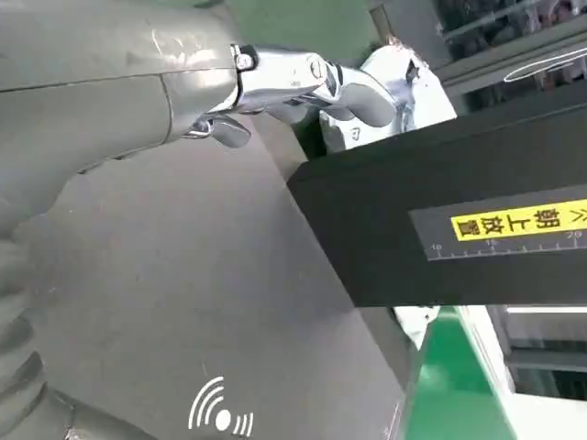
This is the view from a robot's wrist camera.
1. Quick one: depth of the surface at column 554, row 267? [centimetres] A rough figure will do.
About 24 cm
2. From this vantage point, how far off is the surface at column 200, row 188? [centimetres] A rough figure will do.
About 24 cm
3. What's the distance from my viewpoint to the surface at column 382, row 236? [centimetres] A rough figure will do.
About 29 cm
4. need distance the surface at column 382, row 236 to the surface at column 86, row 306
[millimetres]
About 196 mm
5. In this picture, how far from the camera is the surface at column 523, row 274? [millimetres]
About 252 mm
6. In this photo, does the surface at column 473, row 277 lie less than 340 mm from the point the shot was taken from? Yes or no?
Yes
